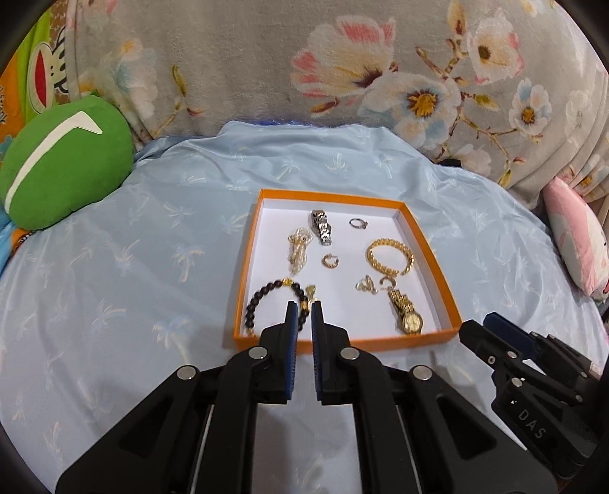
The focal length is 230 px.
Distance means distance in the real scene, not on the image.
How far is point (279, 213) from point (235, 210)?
6.2 centimetres

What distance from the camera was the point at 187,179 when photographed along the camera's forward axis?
34.2cm

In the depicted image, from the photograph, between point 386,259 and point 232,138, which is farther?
point 232,138

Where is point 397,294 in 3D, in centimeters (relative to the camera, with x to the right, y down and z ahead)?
(9.8, 5.1, 23.0)

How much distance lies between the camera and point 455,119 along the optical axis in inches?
14.59

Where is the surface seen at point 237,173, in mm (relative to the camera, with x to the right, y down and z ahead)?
(-110, -120, 360)

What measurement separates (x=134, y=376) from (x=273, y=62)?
476mm

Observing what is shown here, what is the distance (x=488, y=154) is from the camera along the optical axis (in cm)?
41.5

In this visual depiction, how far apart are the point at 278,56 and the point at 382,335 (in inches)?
17.33

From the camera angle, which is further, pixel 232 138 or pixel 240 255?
pixel 232 138

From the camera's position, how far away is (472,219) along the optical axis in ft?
1.150

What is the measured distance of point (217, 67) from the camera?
1.010 ft

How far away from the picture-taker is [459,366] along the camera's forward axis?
0.571 ft

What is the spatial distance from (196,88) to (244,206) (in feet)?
0.890

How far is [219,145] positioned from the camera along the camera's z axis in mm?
380

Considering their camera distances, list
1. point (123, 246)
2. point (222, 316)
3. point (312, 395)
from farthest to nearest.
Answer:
point (123, 246) > point (222, 316) > point (312, 395)

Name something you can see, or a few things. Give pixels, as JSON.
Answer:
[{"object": "green cushion", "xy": [61, 167]}]

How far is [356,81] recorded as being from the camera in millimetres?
338
